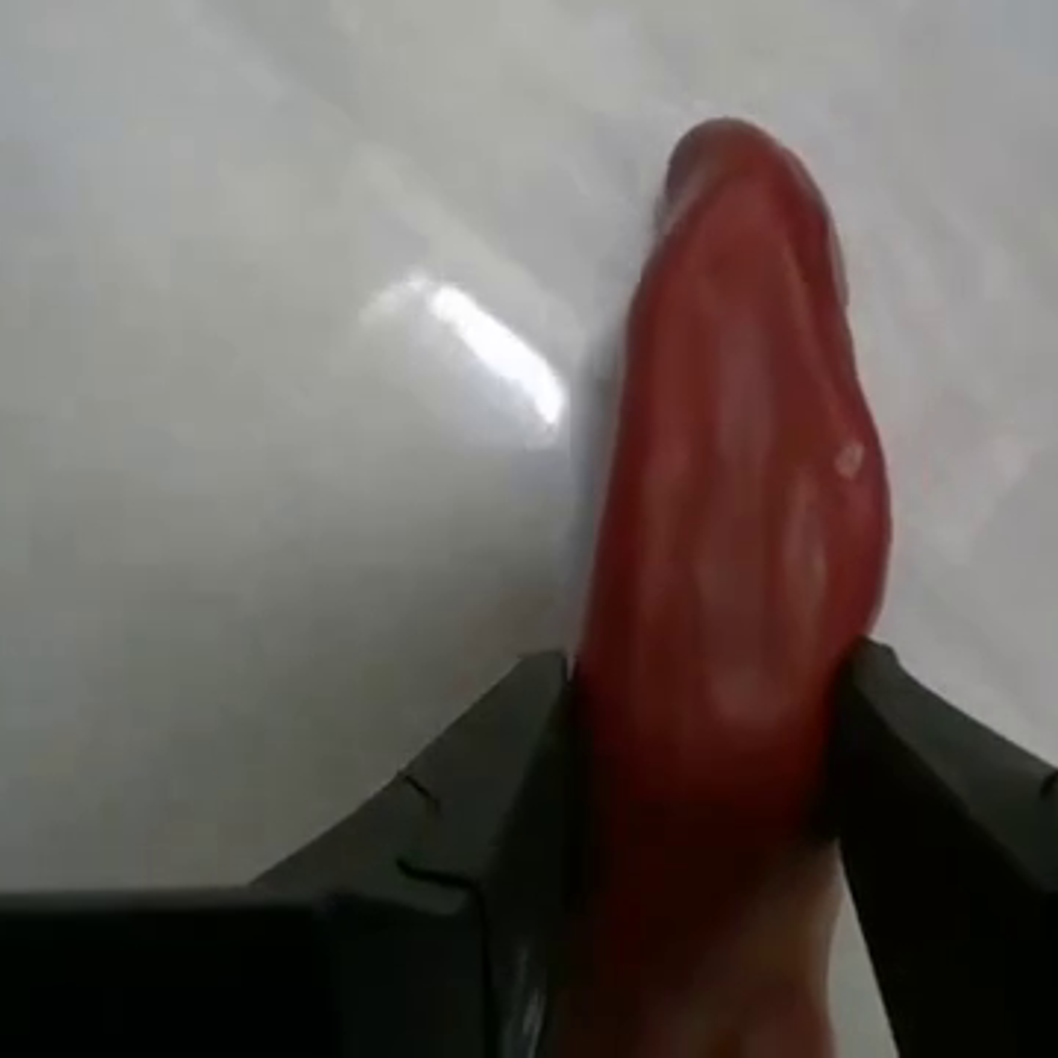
Prompt: How big is the red pepper at column 742, row 556 along its longest side, in meters? Answer in a sentence.
Response: In real life, the red pepper at column 742, row 556 is about 0.090 m long.

Prompt: From where this photo was taken, how far away is the red pepper at column 742, row 556, in meters? Answer in a sentence.
Response: The camera sees the red pepper at column 742, row 556 at a depth of 0.098 m.

Prompt: Not the length, the width: how wide is the red pepper at column 742, row 556, in meters? Answer in a sentence.
Response: A grasp on the red pepper at column 742, row 556 requires a jaw opening of about 0.031 m.

